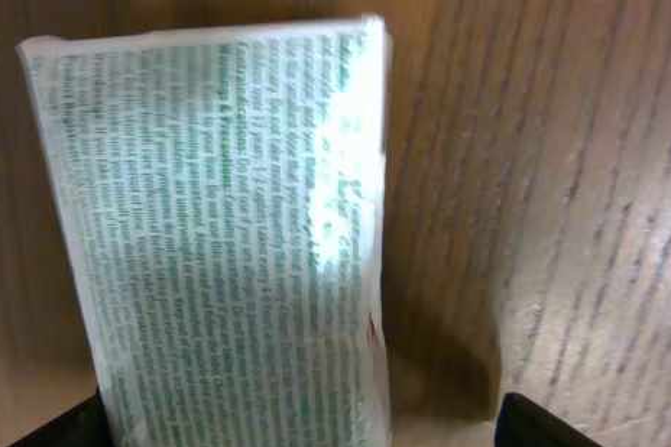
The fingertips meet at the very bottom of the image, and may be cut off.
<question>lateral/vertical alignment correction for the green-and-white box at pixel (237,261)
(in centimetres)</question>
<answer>left: 1.1 centimetres, then up: 4.1 centimetres</answer>
